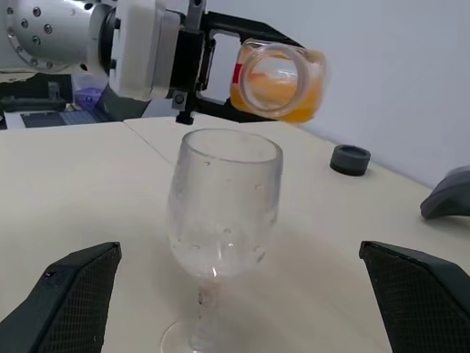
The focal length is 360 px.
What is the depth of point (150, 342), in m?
0.282
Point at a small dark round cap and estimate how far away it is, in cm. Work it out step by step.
Location: (351, 160)
Edges: (332, 154), (367, 166)
Apparent span = sqrt((367 - 332)**2 + (166 - 154)**2) = 37 px
Real span ~ 5.9 cm
Depth = focal length * real span / apparent span = 360 * 5.9 / 37 = 57.4 cm
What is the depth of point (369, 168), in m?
0.644
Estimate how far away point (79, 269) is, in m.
0.076
